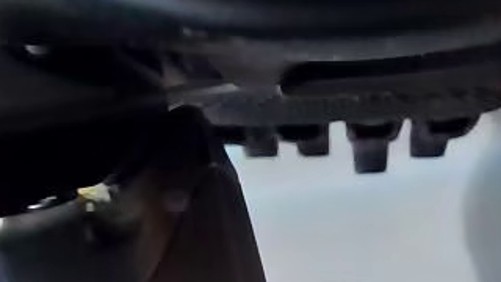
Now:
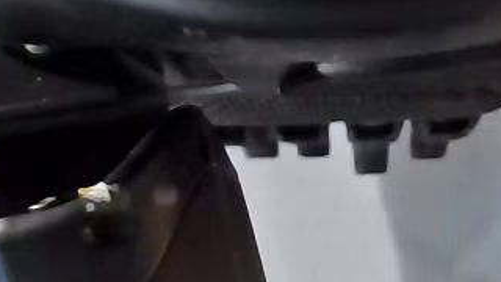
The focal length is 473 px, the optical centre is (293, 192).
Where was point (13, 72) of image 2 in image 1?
on the gripper
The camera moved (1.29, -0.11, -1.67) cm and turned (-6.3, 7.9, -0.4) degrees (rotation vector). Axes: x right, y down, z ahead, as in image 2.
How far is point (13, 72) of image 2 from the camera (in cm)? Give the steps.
Same point in image 1: it moves with the camera, so can't triangulate
Depth ≈ 7.3 cm
